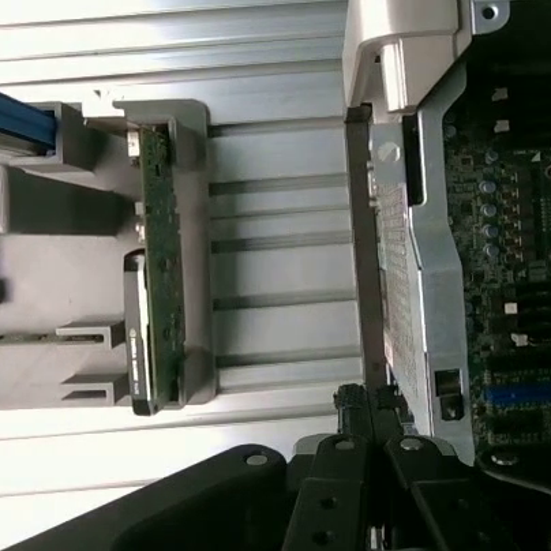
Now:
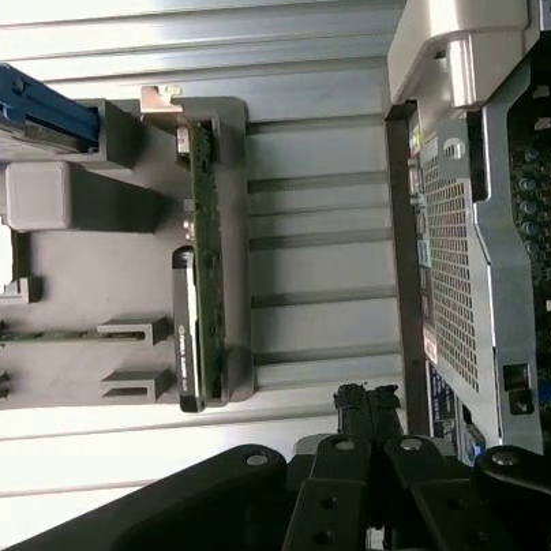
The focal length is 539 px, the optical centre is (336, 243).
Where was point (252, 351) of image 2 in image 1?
[214, 353]
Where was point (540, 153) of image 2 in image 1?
[500, 155]
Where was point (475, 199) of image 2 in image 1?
[410, 204]
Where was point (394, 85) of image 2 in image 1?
[347, 88]
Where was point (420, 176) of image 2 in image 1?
[377, 179]
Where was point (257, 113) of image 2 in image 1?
[219, 116]
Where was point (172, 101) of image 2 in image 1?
[115, 105]
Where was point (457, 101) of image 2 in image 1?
[391, 105]
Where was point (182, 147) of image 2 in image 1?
[132, 151]
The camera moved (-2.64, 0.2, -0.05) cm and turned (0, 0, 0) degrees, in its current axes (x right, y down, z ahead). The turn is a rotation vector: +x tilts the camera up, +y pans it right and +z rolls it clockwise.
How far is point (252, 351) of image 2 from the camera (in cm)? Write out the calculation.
Match in image 1: (214, 353)
Lens distortion: small
With the camera's turn undone = (214, 353) rotated by (0, 0, 0) degrees = (214, 353)
Disparity in x = 214 - 252 = -38 px
Pixels from centre = 214 - 336 = -122 px
Depth = (focal length × move right - pixels from centre × move ahead) / disparity = (539 × (-2.64) - (-122) × (-0.05)) / (-38) = (-1422.96 - 6.1) / (-38) = -1429.06 / (-38) = 37.6 cm
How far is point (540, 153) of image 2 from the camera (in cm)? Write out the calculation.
Match in image 1: (500, 155)
Lens distortion: small
With the camera's turn undone = (500, 155) rotated by (0, 0, 0) degrees = (500, 155)
Disparity in x = 500 - 540 = -40 px
Pixels from centre = 500 - 336 = 164 px
Depth = (focal length × move right - pixels from centre × move ahead) / disparity = (539 × (-2.64) - 164 × (-0.05)) / (-40) = (-1422.96 - (-8.2)) / (-40) = -1414.76 / (-40) = 35.4 cm
